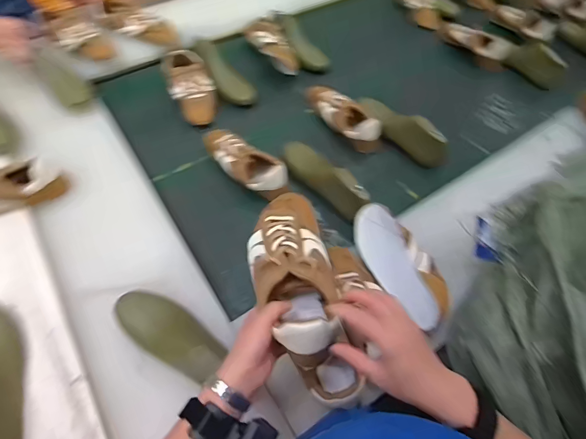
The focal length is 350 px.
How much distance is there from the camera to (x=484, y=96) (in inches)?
44.27

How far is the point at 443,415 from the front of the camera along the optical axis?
33.5cm

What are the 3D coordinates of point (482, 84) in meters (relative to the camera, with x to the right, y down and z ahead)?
(0.603, -0.429, 1.119)

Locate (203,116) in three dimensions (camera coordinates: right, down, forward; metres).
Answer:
(-0.240, -0.277, 0.940)

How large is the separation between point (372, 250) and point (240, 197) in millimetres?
453

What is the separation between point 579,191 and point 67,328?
87.0 centimetres

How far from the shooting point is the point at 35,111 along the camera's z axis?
838 millimetres

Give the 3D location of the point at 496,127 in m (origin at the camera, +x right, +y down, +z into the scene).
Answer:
(0.639, -0.289, 1.102)

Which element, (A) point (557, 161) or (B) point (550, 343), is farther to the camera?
(A) point (557, 161)

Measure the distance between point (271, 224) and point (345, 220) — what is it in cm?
33.9

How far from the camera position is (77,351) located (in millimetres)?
594

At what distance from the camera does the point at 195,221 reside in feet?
3.18

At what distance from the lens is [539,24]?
1.21 meters

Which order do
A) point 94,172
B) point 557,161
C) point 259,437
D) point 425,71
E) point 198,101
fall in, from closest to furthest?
point 259,437
point 557,161
point 94,172
point 198,101
point 425,71

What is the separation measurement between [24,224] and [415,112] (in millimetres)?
1263

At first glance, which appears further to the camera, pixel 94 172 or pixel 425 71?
pixel 425 71

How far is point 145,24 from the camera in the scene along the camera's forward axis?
1058 millimetres

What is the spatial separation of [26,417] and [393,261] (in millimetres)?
641

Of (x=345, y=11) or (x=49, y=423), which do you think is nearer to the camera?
(x=49, y=423)

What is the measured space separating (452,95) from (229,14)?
94.9 centimetres

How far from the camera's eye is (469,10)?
1.39 m

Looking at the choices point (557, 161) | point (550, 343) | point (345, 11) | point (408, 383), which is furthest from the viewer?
point (345, 11)

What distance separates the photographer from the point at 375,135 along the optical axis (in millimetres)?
888
